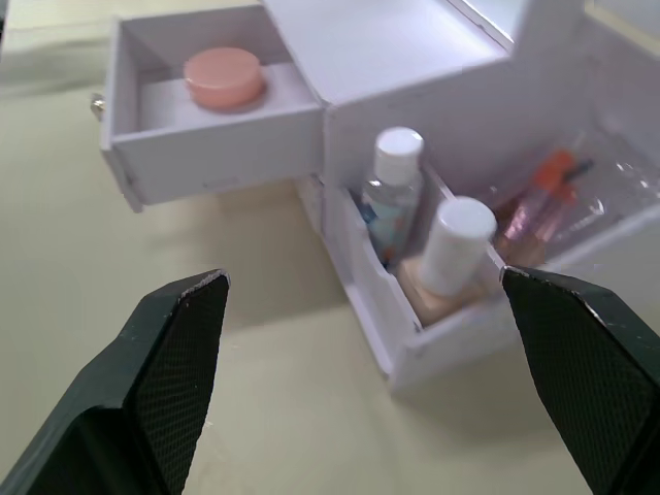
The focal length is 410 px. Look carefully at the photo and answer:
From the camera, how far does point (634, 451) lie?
0.06 meters

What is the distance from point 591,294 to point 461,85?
0.18 meters

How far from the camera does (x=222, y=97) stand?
268 millimetres

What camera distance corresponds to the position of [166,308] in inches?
2.75

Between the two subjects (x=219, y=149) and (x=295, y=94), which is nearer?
(x=219, y=149)

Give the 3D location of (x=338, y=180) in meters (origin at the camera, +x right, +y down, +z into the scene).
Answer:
(0.005, -0.038, 0.246)

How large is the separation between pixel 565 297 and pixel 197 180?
202 mm

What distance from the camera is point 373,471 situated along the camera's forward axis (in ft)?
0.70

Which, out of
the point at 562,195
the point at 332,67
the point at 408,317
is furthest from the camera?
the point at 562,195

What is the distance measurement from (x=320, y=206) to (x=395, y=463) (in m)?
0.16

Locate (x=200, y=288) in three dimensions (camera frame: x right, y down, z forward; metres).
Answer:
(-0.026, 0.009, 0.082)

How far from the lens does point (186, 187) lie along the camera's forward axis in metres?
0.23

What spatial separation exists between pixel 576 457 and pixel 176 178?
21.5 cm

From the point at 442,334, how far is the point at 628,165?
170 millimetres

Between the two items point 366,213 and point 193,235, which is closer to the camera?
point 366,213

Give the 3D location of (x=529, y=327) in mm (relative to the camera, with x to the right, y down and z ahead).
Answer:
(46, 19, 92)

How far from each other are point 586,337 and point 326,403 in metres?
0.18

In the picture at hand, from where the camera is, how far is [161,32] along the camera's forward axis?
0.941 feet

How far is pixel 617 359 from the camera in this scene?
64 millimetres

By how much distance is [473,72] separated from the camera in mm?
221

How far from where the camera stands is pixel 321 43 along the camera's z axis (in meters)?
0.25

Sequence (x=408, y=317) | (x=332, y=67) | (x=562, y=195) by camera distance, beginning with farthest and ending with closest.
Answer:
1. (x=562, y=195)
2. (x=332, y=67)
3. (x=408, y=317)

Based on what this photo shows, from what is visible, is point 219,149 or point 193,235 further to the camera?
point 193,235
